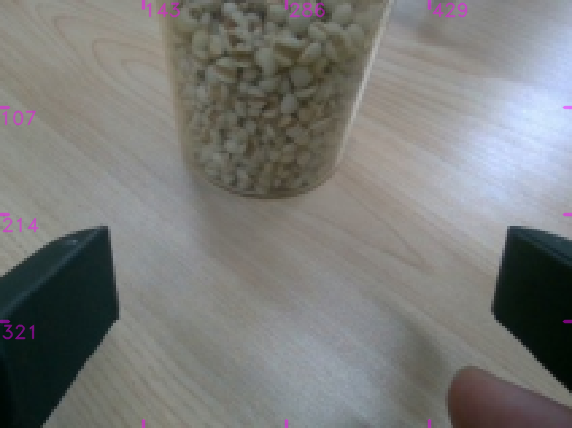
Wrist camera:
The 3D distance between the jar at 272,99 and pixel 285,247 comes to 0.052 meters.
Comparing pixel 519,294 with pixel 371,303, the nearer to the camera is pixel 519,294.
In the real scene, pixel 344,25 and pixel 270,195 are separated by 0.066 meters, point to point.
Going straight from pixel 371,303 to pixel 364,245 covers 0.023 meters.
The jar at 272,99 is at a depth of 0.113 meters.
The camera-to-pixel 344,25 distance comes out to 0.102 meters.
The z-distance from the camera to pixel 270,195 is 0.148 meters.
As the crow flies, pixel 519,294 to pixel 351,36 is 0.076 meters.
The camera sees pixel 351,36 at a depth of 0.105 meters.
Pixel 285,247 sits 0.138 meters from the camera.
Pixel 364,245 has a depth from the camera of 0.142 meters.
